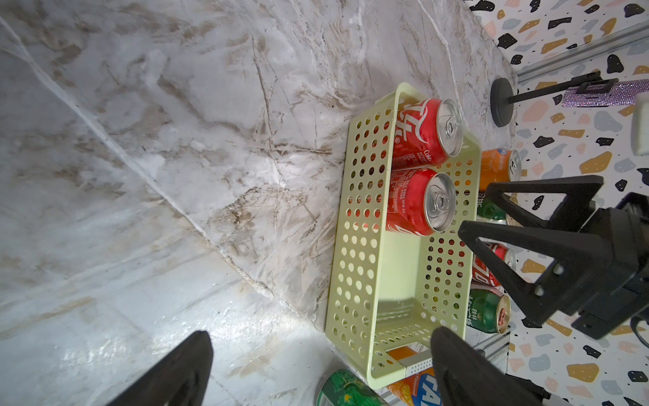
would 64 cm of forward travel leave the gripper short of the orange can located at <501, 161>
Answer:
No
Distance of the dark green-and-white can located at <343, 391> from the lens in centimeters?
Answer:
That's 27.2 cm.
How far should you strafe to line up with the dark green-and-white can located at <343, 391> in centimeters?
Answer:
Close to 2.7 cm to the right.
